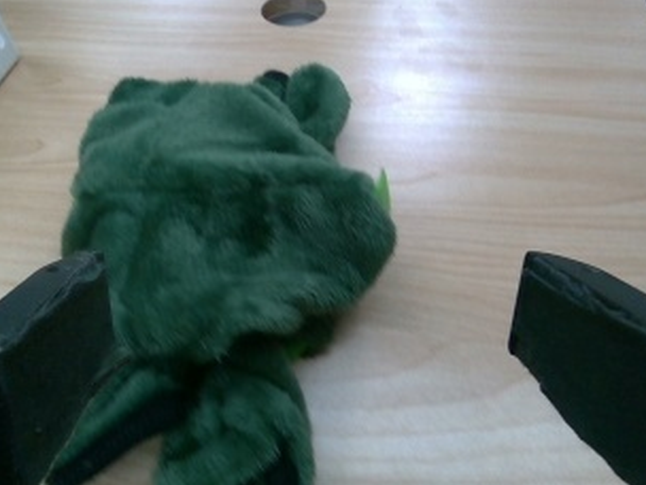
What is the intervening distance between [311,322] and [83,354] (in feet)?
0.367

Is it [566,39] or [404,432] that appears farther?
[566,39]

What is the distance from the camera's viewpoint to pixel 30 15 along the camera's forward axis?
0.350 metres

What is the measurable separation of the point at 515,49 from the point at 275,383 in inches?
11.08

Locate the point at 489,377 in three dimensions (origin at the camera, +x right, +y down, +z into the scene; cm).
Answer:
(6.7, 5.5, 19.4)

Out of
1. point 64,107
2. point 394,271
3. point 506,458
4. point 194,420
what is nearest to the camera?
point 194,420

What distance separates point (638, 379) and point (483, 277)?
15.5cm

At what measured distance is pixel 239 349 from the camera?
16.3 centimetres

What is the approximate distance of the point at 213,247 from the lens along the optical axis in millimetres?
177

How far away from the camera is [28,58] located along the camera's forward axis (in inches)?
12.45

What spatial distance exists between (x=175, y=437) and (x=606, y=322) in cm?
13.5

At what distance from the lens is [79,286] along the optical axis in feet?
0.245

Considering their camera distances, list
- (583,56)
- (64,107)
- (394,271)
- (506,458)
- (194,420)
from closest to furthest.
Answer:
(194,420), (506,458), (394,271), (64,107), (583,56)

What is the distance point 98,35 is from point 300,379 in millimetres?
304

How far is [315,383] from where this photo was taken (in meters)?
0.189

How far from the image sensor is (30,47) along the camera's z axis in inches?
12.76

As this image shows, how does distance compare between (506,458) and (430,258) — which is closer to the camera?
(506,458)

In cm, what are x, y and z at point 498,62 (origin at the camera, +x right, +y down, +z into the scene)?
(11.3, -11.7, 31.5)

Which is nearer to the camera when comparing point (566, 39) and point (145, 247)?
point (145, 247)

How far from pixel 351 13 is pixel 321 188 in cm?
22.7

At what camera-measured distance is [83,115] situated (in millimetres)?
281

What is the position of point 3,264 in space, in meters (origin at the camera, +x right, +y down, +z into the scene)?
(-0.162, 0.011, 0.217)

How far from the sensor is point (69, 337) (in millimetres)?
71
